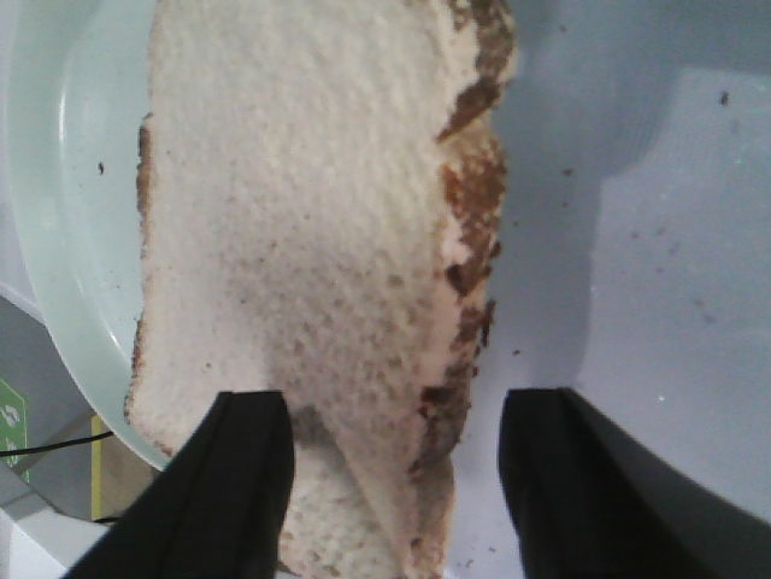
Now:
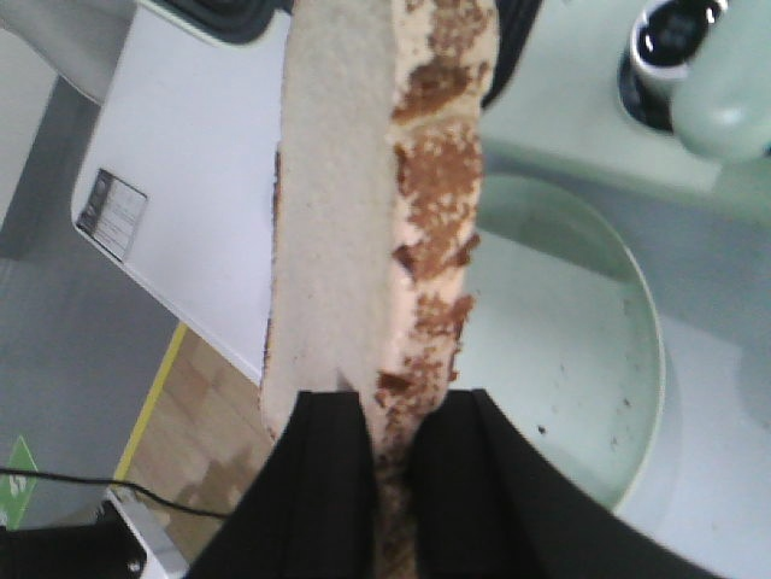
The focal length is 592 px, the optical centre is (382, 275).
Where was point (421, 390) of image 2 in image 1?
moved
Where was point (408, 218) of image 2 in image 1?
moved
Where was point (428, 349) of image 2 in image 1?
moved
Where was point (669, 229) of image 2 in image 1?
out of view
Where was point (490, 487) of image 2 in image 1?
on the gripper
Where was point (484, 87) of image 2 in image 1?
moved
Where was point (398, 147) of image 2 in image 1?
moved
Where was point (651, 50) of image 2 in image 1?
out of view
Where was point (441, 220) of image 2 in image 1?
moved
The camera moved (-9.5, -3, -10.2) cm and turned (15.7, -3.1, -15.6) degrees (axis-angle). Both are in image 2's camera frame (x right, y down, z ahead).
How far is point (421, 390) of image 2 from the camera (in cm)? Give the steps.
Match in image 1: it moved, so can't triangulate
Depth ≈ 9.3 cm
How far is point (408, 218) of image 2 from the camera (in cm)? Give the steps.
Match in image 1: it moved, so can't triangulate
Depth ≈ 8.5 cm
